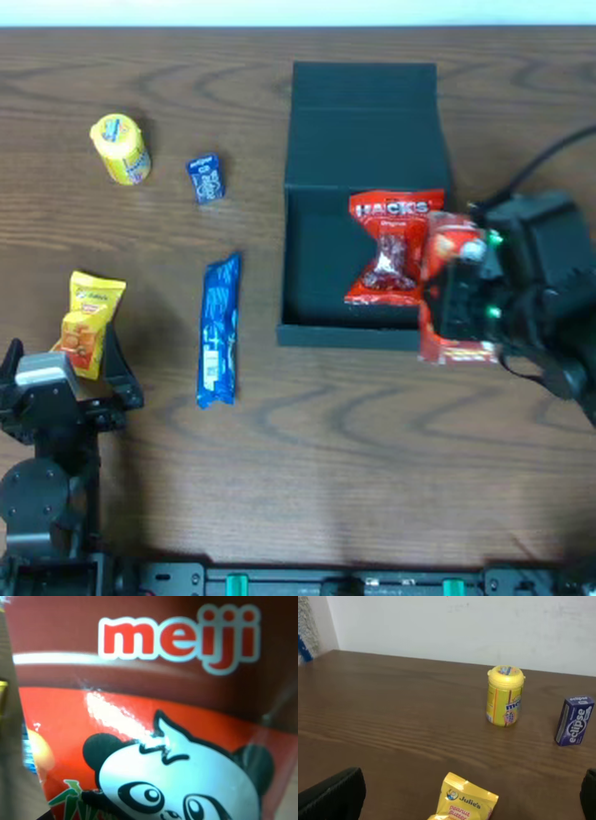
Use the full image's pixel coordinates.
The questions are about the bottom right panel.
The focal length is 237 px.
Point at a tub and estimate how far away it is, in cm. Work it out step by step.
Location: (505, 695)
Edges: (505, 726), (506, 666)
Size in the image = √((506 - 505)² + (726 - 666)²) = 60 px
Actual size ≈ 9.9 cm
Distance from the camera = focal length · actual size / size in the image = 237 · 9.9 / 60 = 39.1 cm
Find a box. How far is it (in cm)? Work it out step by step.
Location: (575, 720)
Edges: (565, 745), (581, 696)
Size in the image = √((581 - 565)² + (745 - 696)²) = 52 px
Actual size ≈ 7.9 cm
Distance from the camera = focal length · actual size / size in the image = 237 · 7.9 / 52 = 36.0 cm
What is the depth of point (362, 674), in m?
0.553
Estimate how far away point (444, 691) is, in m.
0.495
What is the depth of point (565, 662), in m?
0.591
